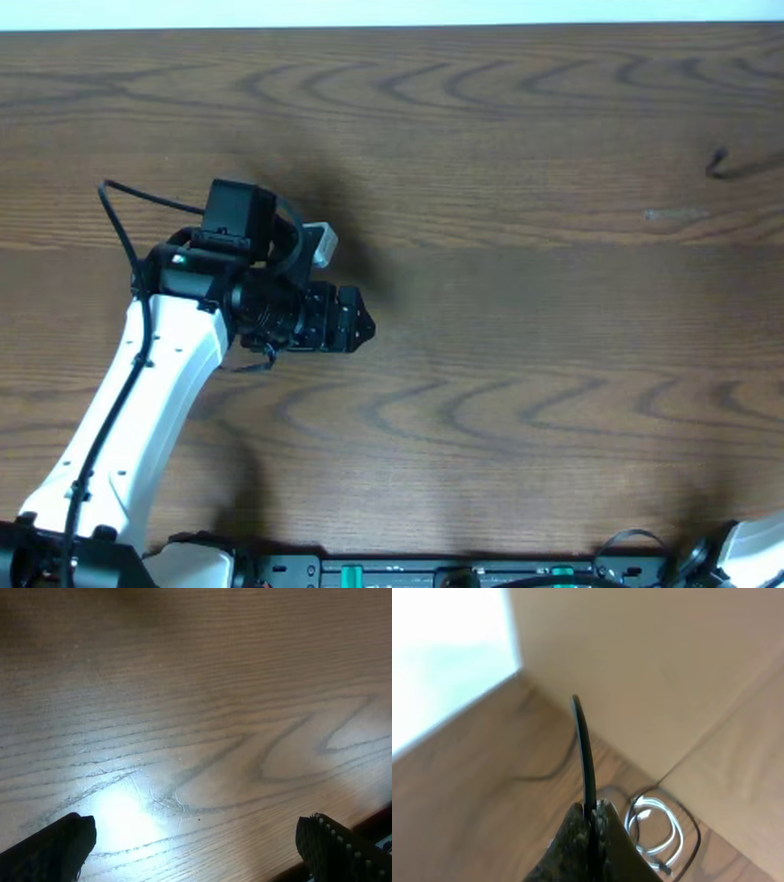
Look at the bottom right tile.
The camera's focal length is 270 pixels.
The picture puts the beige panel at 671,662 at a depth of 31.1 centimeters.
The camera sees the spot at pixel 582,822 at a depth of 8.1 centimeters.
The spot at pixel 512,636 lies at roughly 53.4 centimeters from the camera.
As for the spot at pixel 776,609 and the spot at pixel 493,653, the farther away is the spot at pixel 493,653.
